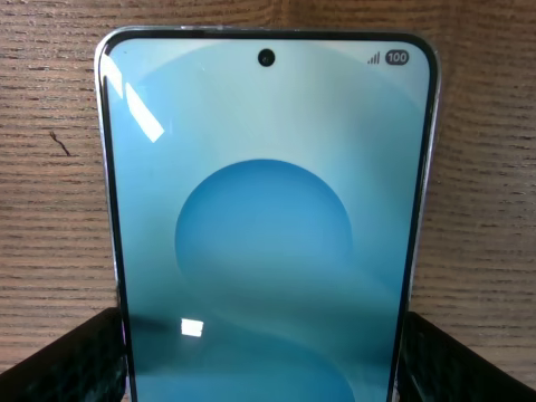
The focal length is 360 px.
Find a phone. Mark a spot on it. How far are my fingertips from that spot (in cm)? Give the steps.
Where the fingertips would meet: pixel (260, 330), depth: about 9.5 cm
Phone: pixel (267, 124), depth: about 7.6 cm
Ahead = object depth - fingertip depth = 7.6 - 9.5 = -1.9 cm
Right of the fingertips: about 0.2 cm
Down from the fingertips: about -5.0 cm
Straight-line distance = sqrt(ahead^2 + right^2 + down^2) = sqrt((-1.9)^2 + 0.2^2 + (-5.0)^2) = 5.4 cm
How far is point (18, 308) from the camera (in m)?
0.097
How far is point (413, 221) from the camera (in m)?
0.083
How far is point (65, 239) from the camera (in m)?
0.092
